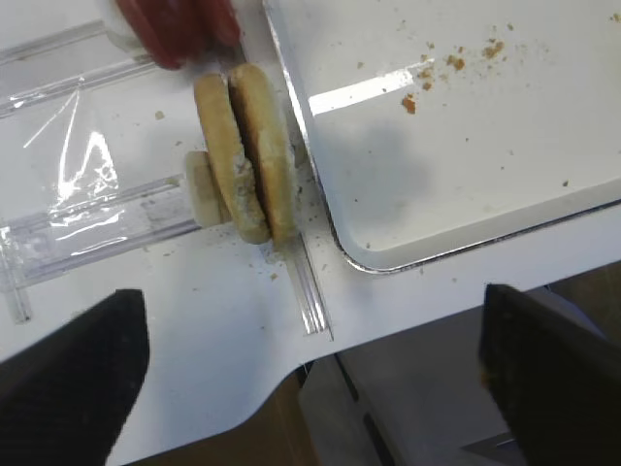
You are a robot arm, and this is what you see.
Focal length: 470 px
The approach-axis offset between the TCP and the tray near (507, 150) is seven inches.
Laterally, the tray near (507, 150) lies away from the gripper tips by five inches right.
